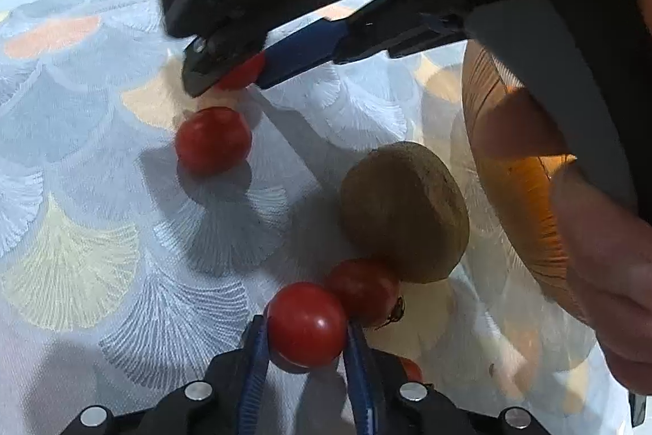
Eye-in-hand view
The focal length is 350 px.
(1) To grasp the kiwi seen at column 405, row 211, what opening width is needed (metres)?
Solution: 0.055
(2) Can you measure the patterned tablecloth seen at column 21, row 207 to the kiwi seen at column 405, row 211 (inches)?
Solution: 5.7
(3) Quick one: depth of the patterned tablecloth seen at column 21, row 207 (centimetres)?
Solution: 10.1
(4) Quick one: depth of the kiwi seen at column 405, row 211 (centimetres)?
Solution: 12.0
